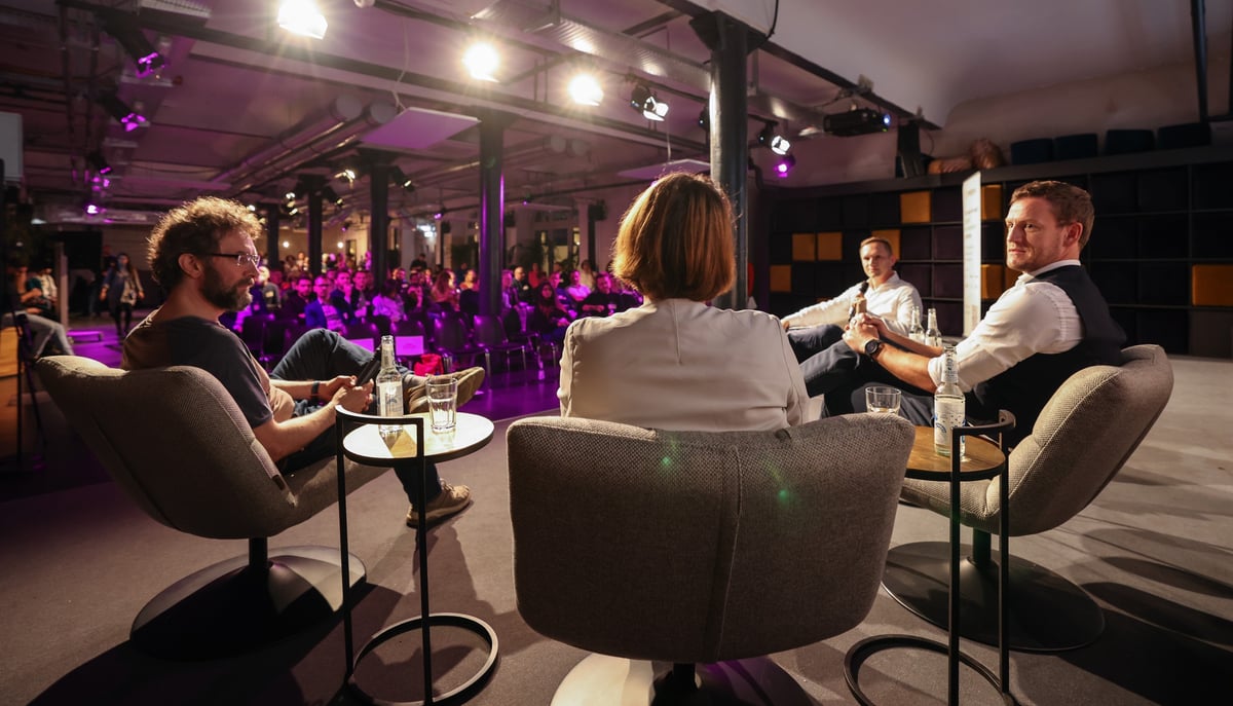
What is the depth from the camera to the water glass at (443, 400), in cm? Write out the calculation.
Edges: (441, 375), (447, 433)
True size across the line of sight ≈ 19.1 cm
Size in the image = √((447 − 441)² + (433 − 375)²) = 58 px
Focal length ≈ 620 px
Depth = focal length × true size / size in the image = 620 × 19.1 / 58 = 204.2 cm
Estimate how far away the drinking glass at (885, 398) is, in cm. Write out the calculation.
Edges: (865, 400), (901, 400)
True size across the line of sight ≈ 11.7 cm
Size in the image = 901 − 865 = 36 px
Depth = focal length × true size / size in the image = 620 × 11.7 / 36 = 201.5 cm
